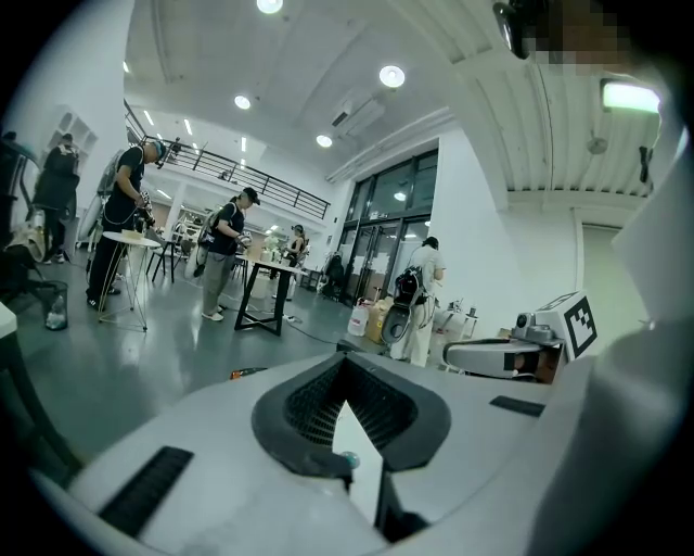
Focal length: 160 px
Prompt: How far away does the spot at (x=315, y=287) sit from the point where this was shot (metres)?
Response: Estimated at 5.768 metres.

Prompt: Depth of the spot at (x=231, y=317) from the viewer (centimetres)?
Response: Roughly 165.6 centimetres.

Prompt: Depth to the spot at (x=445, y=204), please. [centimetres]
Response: Estimated at 257.2 centimetres.

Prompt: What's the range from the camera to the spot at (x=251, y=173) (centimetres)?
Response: 501.5 centimetres or so.

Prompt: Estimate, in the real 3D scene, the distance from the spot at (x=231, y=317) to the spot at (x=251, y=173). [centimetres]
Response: About 578.8 centimetres, straight-line.

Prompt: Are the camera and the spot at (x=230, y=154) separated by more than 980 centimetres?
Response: no

